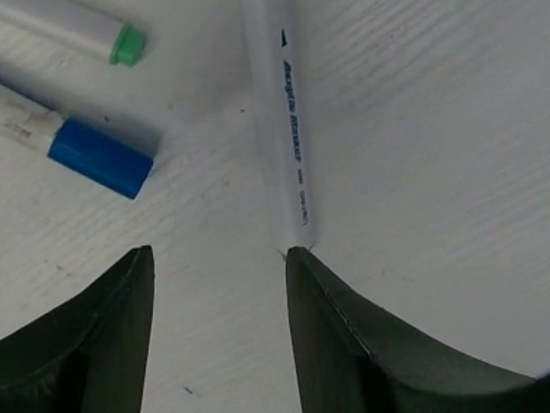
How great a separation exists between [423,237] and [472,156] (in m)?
0.03

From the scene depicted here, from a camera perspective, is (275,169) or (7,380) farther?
(275,169)

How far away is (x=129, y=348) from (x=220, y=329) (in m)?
0.11

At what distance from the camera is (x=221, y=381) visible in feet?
0.78

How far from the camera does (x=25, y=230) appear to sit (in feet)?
0.66

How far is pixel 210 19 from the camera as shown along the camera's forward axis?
0.17m

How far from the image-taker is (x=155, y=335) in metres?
0.23

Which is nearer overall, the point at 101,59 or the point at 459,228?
the point at 101,59

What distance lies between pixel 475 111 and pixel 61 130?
12.9 cm

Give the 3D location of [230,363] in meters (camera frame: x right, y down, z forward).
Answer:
(-0.018, 0.063, 0.233)

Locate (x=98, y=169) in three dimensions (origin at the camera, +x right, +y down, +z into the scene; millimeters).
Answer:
(-55, -11, 172)

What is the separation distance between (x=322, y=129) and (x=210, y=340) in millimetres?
98

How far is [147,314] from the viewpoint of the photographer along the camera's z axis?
0.14 metres

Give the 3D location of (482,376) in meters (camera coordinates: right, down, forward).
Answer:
(0.027, 0.022, 0.078)

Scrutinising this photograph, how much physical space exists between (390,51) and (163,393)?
0.17 m

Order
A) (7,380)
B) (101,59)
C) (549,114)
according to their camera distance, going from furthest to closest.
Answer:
(549,114), (101,59), (7,380)

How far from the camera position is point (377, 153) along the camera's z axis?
18.8 centimetres

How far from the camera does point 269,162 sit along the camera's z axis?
187mm

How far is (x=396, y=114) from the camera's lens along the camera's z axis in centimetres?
18.1

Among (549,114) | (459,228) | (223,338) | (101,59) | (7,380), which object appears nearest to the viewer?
(7,380)

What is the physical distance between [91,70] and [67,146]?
2.5 centimetres

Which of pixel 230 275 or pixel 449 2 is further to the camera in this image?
pixel 230 275

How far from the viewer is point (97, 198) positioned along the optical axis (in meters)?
0.20
